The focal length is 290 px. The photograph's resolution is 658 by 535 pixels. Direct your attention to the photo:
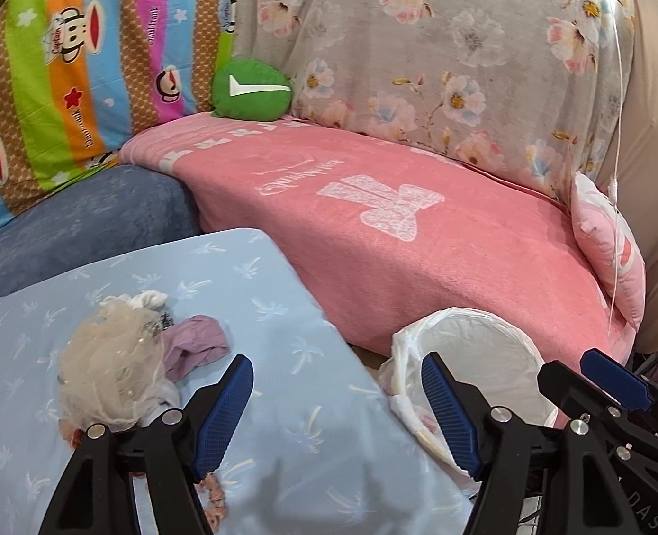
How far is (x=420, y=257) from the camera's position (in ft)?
1.462

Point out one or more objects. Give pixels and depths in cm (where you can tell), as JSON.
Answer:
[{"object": "pale blue pillow", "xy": [237, 350]}, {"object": "green cushion", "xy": [251, 90], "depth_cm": 102.2}, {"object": "white-lined basket", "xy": [498, 331], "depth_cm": 38.4}, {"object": "pink blanket", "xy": [427, 256], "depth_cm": 44.9}]

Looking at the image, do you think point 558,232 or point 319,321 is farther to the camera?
point 558,232

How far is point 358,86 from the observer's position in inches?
37.03

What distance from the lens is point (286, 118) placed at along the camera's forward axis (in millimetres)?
1148

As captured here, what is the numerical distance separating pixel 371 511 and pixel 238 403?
0.205 meters

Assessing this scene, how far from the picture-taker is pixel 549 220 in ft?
2.184

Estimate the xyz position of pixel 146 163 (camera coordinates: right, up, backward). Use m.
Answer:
(-0.574, 0.331, -0.744)

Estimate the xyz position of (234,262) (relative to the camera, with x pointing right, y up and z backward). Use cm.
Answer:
(-14.9, 0.9, -44.2)

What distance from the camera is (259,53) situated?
101.3cm

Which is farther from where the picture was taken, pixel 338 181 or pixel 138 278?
pixel 338 181

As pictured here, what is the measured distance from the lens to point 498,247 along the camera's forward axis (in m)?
0.510

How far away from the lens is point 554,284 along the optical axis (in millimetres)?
438

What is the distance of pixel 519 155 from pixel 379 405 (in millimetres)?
916

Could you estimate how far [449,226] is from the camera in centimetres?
54.0

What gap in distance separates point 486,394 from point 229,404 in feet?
1.551

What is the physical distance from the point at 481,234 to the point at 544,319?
0.231 metres
